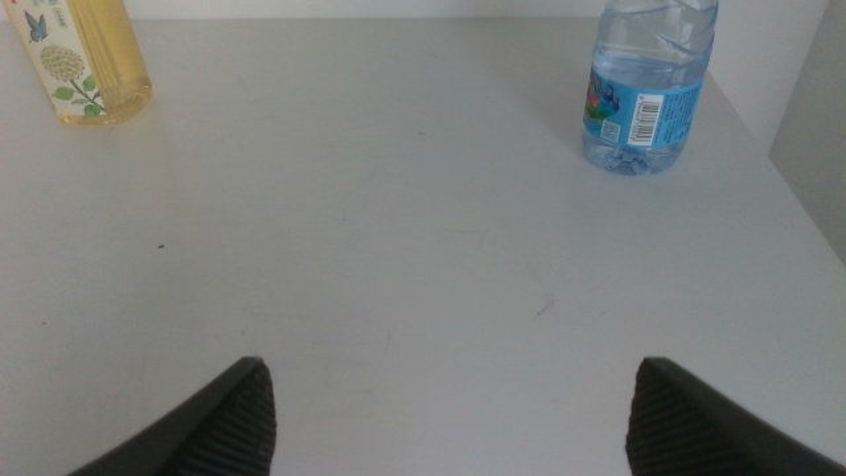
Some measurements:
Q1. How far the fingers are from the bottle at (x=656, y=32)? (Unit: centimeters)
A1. 26.9

